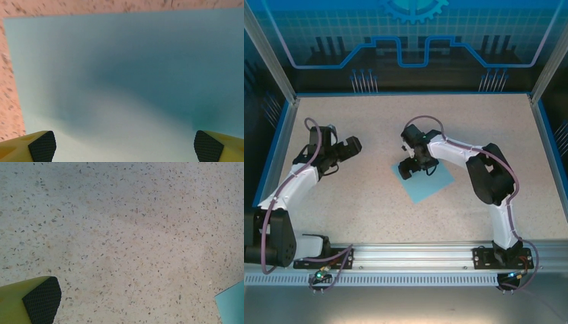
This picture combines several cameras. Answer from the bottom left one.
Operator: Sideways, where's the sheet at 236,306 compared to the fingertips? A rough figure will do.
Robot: 4 inches to the right
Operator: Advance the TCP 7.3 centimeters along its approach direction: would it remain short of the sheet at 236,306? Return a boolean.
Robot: true
